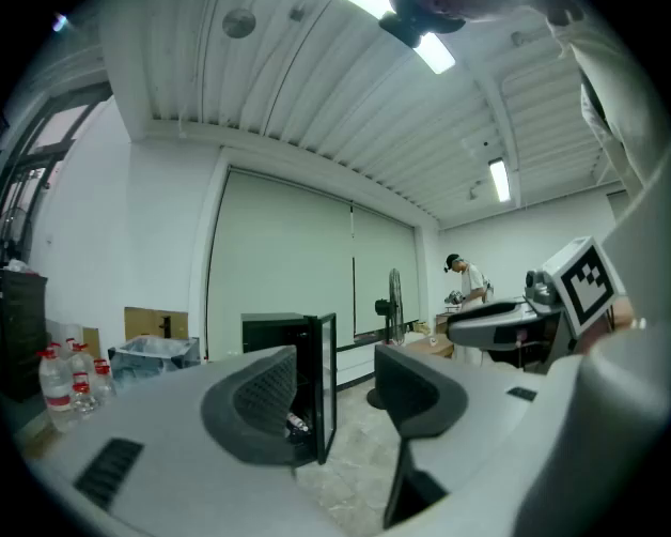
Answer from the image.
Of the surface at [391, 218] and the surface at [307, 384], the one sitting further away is the surface at [391, 218].
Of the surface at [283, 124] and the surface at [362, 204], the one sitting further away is the surface at [362, 204].
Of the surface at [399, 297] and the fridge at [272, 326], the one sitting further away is the surface at [399, 297].
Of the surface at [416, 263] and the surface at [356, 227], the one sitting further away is the surface at [416, 263].
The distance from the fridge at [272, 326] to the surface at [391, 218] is 9.3 feet.
